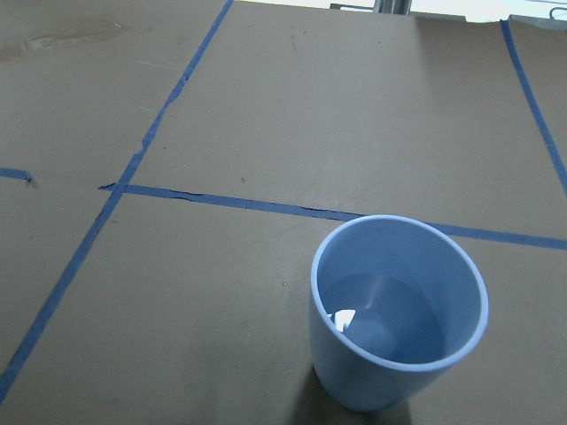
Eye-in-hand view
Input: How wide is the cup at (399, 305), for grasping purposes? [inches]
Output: 2.9 in
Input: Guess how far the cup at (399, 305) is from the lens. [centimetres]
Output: 24.1 cm
